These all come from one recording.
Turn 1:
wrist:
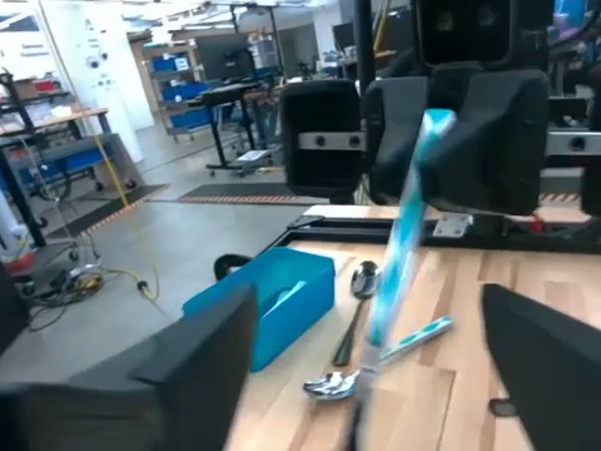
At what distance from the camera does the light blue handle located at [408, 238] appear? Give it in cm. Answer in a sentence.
Measured from the camera, the light blue handle located at [408, 238] is 12.4 cm away.
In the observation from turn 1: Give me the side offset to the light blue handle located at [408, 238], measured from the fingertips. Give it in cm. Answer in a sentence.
Relative to the jaws, the side-to-side position of the light blue handle located at [408, 238] is 1.3 cm right.
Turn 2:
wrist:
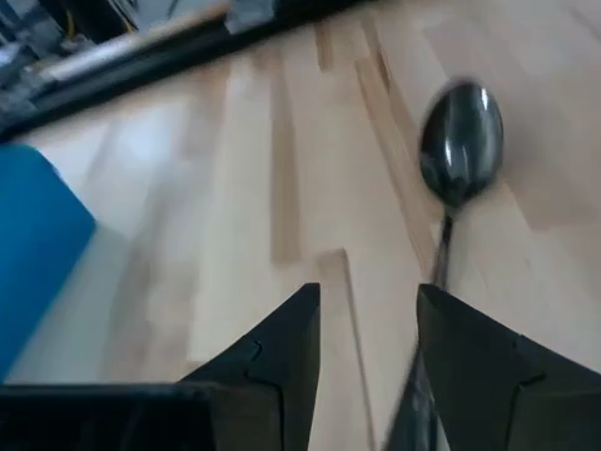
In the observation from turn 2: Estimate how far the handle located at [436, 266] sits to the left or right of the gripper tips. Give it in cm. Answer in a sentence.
The lateral shift required before the jaws line up with the handle located at [436, 266] is 3.8 cm right.
